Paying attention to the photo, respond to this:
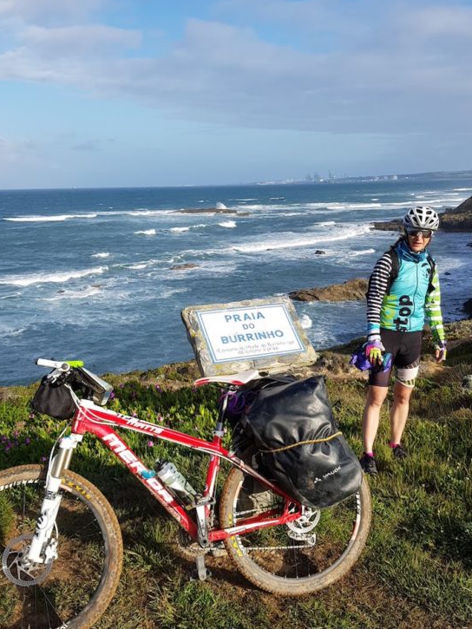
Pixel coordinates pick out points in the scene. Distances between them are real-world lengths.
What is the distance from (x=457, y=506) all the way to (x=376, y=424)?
107cm

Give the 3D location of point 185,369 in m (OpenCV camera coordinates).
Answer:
(-1.39, 1.51, 15.15)

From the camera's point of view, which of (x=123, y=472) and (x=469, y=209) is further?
(x=469, y=209)

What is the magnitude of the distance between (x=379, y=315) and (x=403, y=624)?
260cm

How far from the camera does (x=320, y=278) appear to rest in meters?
41.7

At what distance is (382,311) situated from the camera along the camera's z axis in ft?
17.3

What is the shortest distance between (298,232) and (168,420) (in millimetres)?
70539

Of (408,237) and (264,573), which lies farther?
(408,237)

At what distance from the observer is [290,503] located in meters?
3.87

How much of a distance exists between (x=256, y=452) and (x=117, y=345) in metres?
24.1

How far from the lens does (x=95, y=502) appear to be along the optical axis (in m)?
3.45

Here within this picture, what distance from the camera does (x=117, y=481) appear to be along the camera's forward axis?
5.27 meters

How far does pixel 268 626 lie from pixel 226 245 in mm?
61591

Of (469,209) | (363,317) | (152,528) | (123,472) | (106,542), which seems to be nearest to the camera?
(106,542)

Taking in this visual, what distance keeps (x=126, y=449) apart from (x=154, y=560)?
42.1 inches

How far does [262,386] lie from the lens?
12.1ft

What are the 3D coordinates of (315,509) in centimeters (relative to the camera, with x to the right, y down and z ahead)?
(58, 143, 401)

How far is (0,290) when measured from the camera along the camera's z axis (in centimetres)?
4178

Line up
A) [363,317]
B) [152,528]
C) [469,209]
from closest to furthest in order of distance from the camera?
[152,528] < [363,317] < [469,209]

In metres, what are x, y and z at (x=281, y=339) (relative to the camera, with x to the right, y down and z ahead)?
(0.47, 0.26, 5.68)

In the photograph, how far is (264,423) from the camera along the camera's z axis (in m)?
3.40

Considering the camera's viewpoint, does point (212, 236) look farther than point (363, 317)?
Yes

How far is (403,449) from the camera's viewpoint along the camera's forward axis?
223 inches
